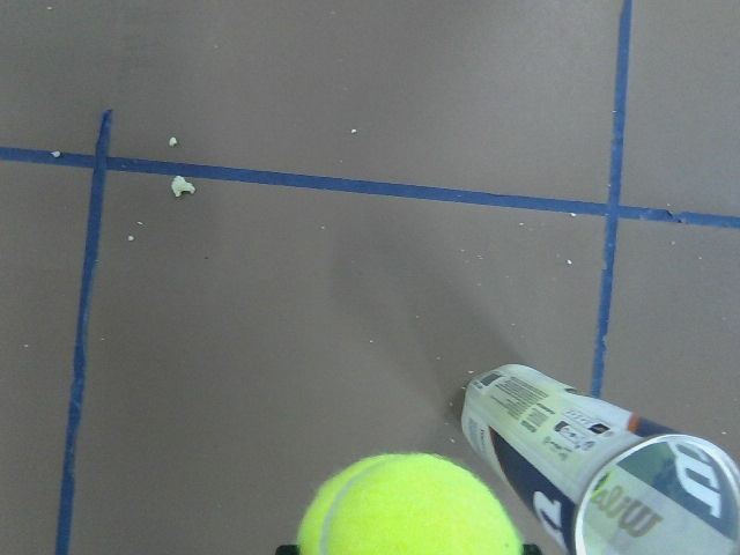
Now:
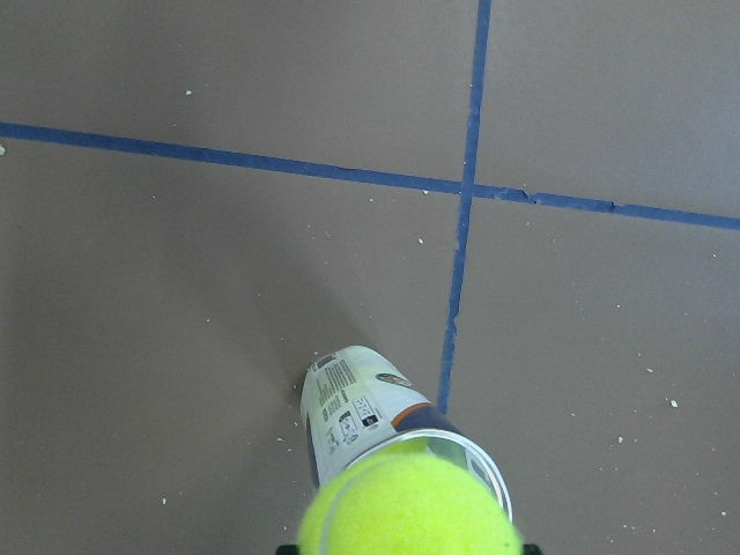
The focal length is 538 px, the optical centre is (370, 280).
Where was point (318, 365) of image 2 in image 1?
[483, 383]
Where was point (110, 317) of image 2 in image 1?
[284, 338]
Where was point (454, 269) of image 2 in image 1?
[603, 289]
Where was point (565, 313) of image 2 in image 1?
[714, 331]
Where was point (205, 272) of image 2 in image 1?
[368, 295]
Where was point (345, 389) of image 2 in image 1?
[540, 402]
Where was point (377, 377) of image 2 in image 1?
[568, 391]
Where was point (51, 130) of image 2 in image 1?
[234, 169]
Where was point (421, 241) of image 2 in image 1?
[570, 262]
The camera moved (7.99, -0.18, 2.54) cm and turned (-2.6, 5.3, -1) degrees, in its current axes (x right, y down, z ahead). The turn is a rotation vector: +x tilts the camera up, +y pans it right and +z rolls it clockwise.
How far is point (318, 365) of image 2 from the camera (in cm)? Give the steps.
Match in image 1: (483, 383)
Lens distortion: small
Without the rotation = (483, 383) rotated by (2.6, -5.3, 1) degrees = (430, 358)
Disparity in x = 430 - 318 = 112 px
Pixels from centre = 430 - 370 = 60 px
Depth = (focal length × move right - pixels from centre × move ahead) / disparity = (538 × 7.99 - 60 × 2.54) / 112 = (4298.62 - 152.4) / 112 = 4146.22 / 112 = 37.0 cm
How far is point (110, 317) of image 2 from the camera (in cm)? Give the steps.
Match in image 1: (284, 338)
Lens distortion: small
Without the rotation = (284, 338) rotated by (2.6, -5.3, 1) degrees = (232, 312)
Disparity in x = 232 - 110 = 122 px
Pixels from centre = 232 - 370 = -138 px
Depth = (focal length × move right - pixels from centre × move ahead) / disparity = (538 × 7.99 - (-138) × 2.54) / 122 = (4298.62 - (-350.52)) / 122 = 4649.14 / 122 = 38.1 cm
